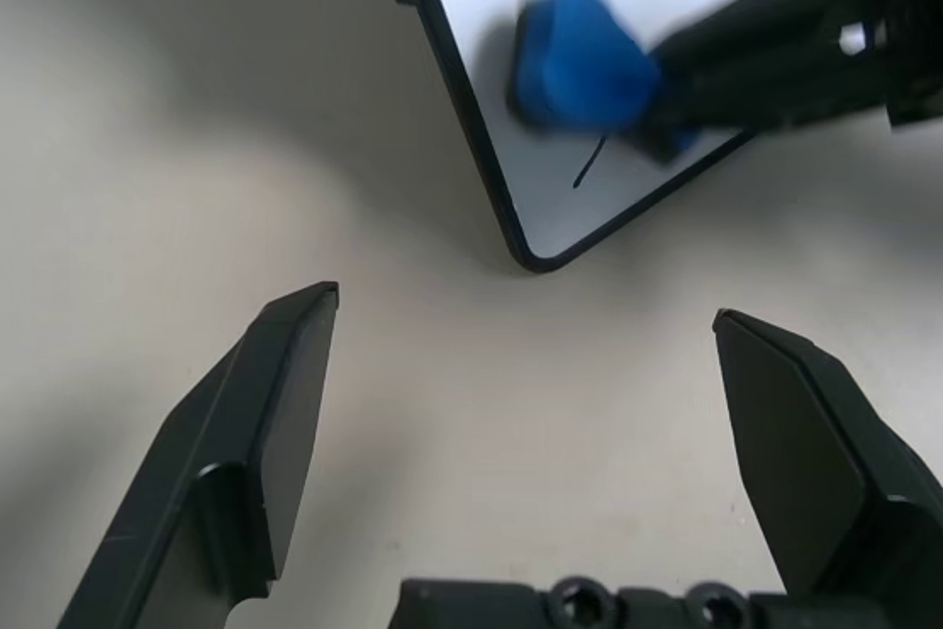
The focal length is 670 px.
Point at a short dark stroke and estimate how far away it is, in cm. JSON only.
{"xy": [589, 168], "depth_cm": 19.9}
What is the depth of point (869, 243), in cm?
23.2
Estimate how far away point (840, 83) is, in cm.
17.6
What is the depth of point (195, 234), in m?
0.20
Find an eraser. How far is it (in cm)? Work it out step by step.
Location: (582, 61)
Edge pixels: (517, 116), (623, 27)
Size in pixels = √((623 − 517)² + (116 − 27)²) = 138 px
Physical size ≈ 3.8 cm
Depth = focal length × physical size / size in pixels = 670 × 3.8 / 138 = 18.4 cm
